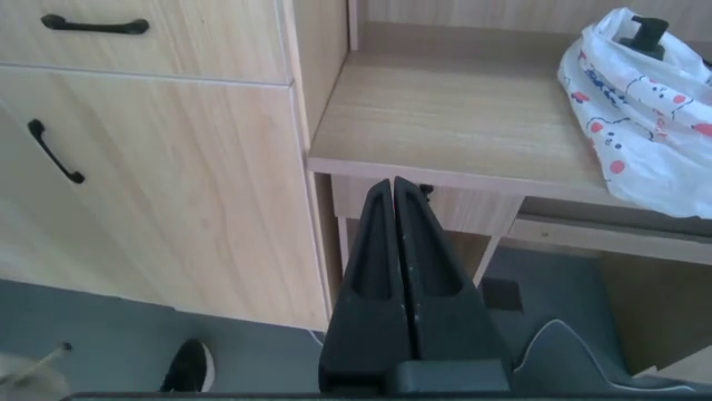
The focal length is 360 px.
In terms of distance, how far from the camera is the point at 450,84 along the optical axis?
58.1cm

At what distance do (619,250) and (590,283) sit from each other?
0.556 metres

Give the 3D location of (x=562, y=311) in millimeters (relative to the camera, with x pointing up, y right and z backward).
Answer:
(-272, 548, -958)

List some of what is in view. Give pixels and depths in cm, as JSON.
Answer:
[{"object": "bag", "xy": [645, 110], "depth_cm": 43.2}]

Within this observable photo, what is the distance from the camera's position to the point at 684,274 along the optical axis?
75.8 centimetres

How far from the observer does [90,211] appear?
0.618m

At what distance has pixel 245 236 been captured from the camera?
61.5 cm

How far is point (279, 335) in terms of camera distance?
86.0cm

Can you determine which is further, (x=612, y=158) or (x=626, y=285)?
(x=626, y=285)

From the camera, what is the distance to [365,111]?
0.536 m

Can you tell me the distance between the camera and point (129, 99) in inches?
17.30

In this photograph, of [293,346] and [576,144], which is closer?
[576,144]

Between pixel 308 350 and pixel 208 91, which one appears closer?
pixel 208 91

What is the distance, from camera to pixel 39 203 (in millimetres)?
624

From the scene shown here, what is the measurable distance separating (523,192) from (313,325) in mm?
562

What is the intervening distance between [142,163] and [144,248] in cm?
23.7

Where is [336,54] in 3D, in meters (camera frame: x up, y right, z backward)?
(0.237, -0.028, -0.560)

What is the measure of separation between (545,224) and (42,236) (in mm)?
900
